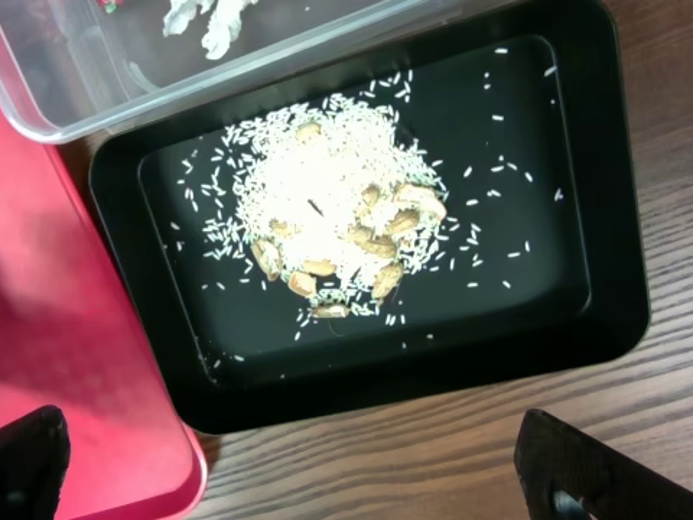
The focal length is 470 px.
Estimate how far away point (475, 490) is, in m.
0.315
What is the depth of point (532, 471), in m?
0.089
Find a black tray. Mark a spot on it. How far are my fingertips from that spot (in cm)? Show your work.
Where the fingertips would meet: at (290, 431), depth ≈ 9.5 cm
Black tray: at (493, 332), depth ≈ 28.6 cm
Ahead = object depth − fingertip depth = 28.6 − 9.5 = 19.1 cm
Right of the fingertips ≈ 12.4 cm
Down from the fingertips ≈ 1.0 cm
Distance = √(ahead² + right² + down²) = √(19.1² + 12.4² + 1.0²) = 22.8 cm
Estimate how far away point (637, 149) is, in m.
0.253
